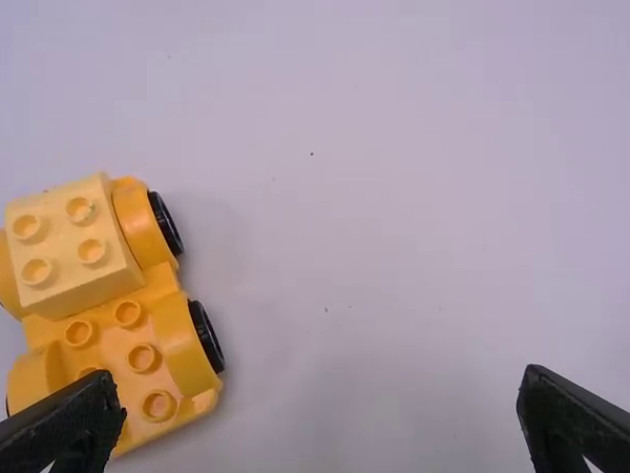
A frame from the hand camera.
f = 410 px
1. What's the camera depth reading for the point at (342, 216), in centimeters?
18.3 cm
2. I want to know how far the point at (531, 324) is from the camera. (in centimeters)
16.7 cm
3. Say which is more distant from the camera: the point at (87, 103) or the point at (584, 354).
the point at (87, 103)
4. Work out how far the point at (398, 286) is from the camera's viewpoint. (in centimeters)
17.1 cm
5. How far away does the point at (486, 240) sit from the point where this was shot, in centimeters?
18.2 cm
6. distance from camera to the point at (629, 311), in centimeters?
17.1 cm
